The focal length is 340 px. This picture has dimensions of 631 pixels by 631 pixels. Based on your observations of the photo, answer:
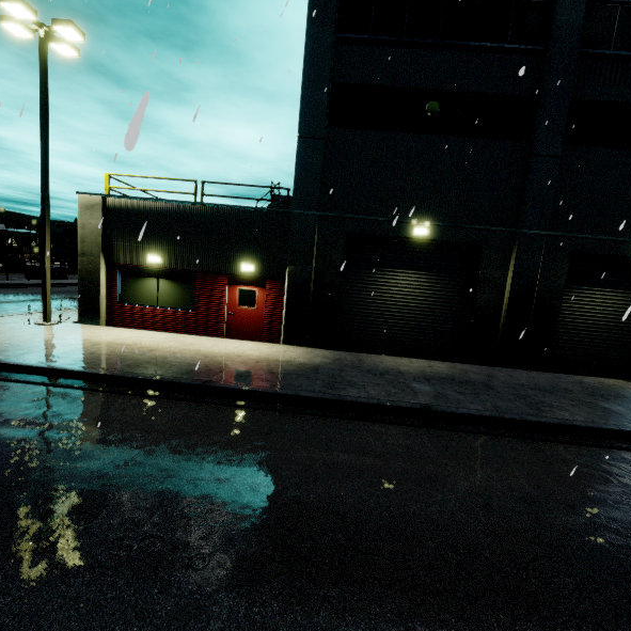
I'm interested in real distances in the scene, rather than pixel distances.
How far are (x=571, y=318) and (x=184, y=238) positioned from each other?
14807mm

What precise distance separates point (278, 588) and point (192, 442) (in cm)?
308

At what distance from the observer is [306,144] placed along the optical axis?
12114 millimetres

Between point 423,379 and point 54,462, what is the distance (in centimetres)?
845

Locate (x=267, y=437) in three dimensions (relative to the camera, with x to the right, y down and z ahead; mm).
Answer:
(-861, 2191, 6096)

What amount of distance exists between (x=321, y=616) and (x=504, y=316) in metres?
11.8

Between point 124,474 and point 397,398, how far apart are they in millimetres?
5626

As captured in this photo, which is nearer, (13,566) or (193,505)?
(13,566)

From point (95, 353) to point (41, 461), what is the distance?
5242 mm

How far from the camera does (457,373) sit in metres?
11.0

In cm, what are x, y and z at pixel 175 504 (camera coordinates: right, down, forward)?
(-172, 233, 417)

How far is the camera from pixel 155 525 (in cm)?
380

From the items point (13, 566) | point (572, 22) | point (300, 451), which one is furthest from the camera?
point (572, 22)

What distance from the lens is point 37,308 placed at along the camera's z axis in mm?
17874

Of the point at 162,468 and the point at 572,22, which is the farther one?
the point at 572,22

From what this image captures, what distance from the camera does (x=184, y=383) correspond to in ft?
25.4

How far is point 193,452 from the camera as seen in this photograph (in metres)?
5.40

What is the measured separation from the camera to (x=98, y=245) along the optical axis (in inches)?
512

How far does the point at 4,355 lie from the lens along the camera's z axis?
8.65 m

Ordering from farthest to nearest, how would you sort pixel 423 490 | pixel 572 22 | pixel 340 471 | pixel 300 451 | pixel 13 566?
1. pixel 572 22
2. pixel 300 451
3. pixel 340 471
4. pixel 423 490
5. pixel 13 566

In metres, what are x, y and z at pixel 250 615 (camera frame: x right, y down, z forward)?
(-0.56, 2.58, 2.88)

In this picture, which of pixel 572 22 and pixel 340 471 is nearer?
pixel 340 471

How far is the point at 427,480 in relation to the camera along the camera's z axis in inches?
202
